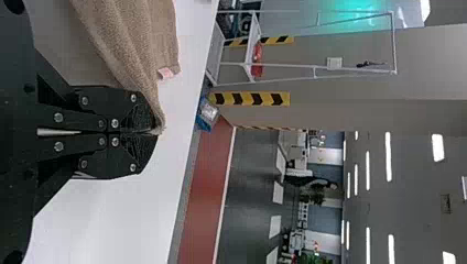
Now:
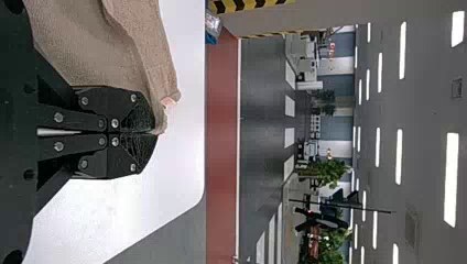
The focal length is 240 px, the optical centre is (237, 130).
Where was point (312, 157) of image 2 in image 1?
[297, 251]
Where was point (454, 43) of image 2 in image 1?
[436, 159]
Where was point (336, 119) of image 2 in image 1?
[324, 209]
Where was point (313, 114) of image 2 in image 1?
[301, 202]
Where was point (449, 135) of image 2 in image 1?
[445, 255]
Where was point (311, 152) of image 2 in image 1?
[296, 245]
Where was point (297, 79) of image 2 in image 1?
[288, 166]
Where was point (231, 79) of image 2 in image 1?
[221, 165]
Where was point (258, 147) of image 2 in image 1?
[239, 238]
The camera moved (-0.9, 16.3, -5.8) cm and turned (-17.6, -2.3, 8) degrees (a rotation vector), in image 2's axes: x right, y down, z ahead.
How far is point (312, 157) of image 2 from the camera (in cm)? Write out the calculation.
In image 1: (297, 251)
Lens distortion: small
Without the rotation = (297, 251) rotated by (17.6, 2.3, -8) degrees = (311, 161)
Shift in y = 161 - 157 = 4 px, too small to triangulate
Depth ~ 936.1 cm
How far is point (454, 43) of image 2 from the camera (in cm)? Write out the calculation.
In image 1: (436, 159)
Lens distortion: small
Without the rotation = (436, 159) rotated by (17.6, 2.3, -8) degrees = (456, 54)
Shift in y = 54 - 43 = 11 px
Pixels from centre = 54 - 130 = -76 px
Depth = (focal length * move down - pixels from centre * move ahead) / shift = (240 * 16.3 - (-76) * (-5.8)) / 11 = (3912 - 440.8) / 11 = 3471.2 / 11 = 315.6 cm
